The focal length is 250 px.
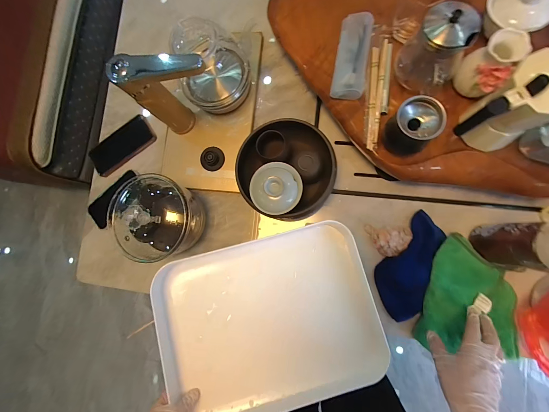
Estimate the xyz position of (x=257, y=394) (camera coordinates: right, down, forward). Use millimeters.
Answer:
(-26, 295, 395)

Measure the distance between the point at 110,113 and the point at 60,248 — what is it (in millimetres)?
1014

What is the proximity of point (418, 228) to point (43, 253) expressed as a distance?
1.555 metres

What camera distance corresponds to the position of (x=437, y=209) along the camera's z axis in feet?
1.614

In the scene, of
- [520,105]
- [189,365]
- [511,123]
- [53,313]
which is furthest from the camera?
[53,313]

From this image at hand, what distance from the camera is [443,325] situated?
440 millimetres

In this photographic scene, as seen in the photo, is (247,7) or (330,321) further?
(247,7)

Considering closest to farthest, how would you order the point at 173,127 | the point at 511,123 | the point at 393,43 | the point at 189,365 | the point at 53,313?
the point at 511,123, the point at 189,365, the point at 393,43, the point at 173,127, the point at 53,313

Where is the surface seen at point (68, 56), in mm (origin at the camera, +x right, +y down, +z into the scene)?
(-675, -489, 824)

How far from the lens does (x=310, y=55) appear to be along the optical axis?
1.581 feet

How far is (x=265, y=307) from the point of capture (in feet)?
1.435

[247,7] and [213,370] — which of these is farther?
[247,7]

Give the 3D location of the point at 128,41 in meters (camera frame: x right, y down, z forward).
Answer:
(-0.352, -0.396, 0.607)

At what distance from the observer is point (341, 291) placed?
42.2 centimetres

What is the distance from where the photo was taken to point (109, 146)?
1.942ft

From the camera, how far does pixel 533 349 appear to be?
1.387ft

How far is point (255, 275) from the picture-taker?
444 mm

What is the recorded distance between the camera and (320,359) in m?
0.408

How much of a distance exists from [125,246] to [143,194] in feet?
0.337

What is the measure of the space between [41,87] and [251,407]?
103.3 centimetres

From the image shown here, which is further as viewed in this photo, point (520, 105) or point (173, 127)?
point (173, 127)

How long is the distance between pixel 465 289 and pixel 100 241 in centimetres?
74.2

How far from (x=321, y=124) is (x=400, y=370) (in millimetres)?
971
